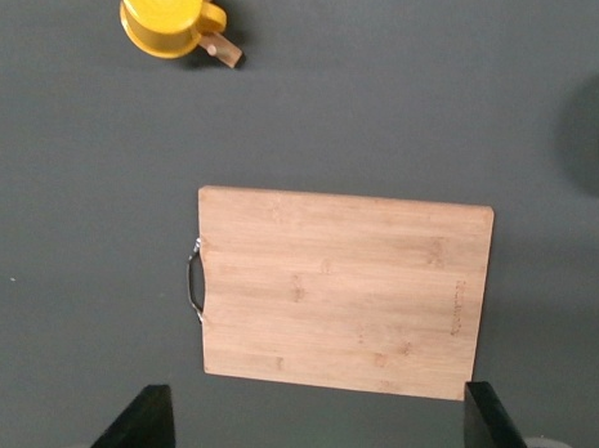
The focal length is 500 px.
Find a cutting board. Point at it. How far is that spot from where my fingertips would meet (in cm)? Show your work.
Where the fingertips would meet: at (320, 415), depth ≈ 16.4 cm
Cutting board: at (354, 292), depth ≈ 57.7 cm
Forward = object depth - fingertip depth = 57.7 - 16.4 = 41.3 cm
Right of the fingertips ≈ 1.4 cm
Down from the fingertips ≈ 1.4 cm
Straight-line distance = √(forward² + right² + down²) = √(41.3² + 1.4² + 1.4²) = 41.3 cm
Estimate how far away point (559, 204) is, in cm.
54.2
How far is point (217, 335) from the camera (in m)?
0.612
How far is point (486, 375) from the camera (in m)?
0.602
